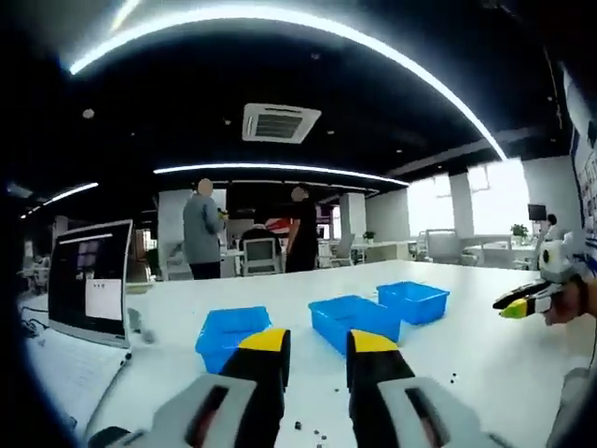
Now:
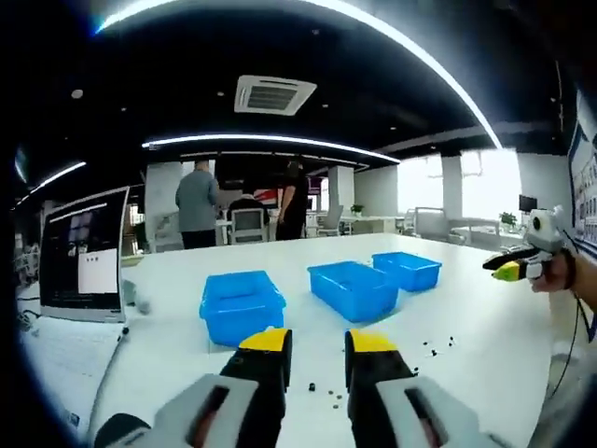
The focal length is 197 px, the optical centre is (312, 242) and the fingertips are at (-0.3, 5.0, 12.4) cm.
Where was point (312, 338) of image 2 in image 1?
[311, 376]
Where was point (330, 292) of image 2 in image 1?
[330, 329]
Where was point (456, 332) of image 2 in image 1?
[460, 367]
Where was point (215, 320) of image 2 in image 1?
[208, 355]
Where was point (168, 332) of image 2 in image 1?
[169, 362]
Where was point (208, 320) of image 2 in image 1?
[204, 355]
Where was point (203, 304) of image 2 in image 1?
[201, 339]
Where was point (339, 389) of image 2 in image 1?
[327, 429]
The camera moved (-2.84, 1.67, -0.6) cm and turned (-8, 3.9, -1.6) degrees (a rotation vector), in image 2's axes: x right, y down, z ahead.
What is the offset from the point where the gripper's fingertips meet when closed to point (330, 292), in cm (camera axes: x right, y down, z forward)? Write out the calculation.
In image 1: (330, 329)
Lens distortion: small
Corrected for the turn = (330, 329) rotated by (8, -3.9, 1.6) degrees = (314, 298)
Disparity in x = 314 - 330 = -16 px
Pixels from centre = 314 - 312 = 2 px
Depth = (focal length · move right - pixels from centre · move ahead) / disparity = (197 · (-2.84) - 2 · (-0.6)) / (-16) = (-559.48 - (-1.2)) / (-16) = -558.28 / (-16) = 34.9 cm
Right of the camera ≈ 3.4 cm
Down from the camera ≈ 9.1 cm
Offset = (right, down, depth) - fingertips = (3.4, 9.1, 34.9) - (-0.3, 5.0, 12.4) = (3.7, 4.1, 22.5) cm
Is that point where the fingertips would close? no
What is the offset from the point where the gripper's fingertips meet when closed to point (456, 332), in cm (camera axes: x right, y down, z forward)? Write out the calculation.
In image 1: (460, 367)
Lens distortion: too large to triangulate
Depth by eye ≈ 21.8 cm
Right of the camera ≈ 22.1 cm
Down from the camera ≈ 13.8 cm
Offset = (right, down, depth) - fingertips = (22.1, 13.8, 21.8) - (-0.3, 5.0, 12.4) = (22.4, 8.8, 9.4) cm
Is that point where the fingertips would close? no
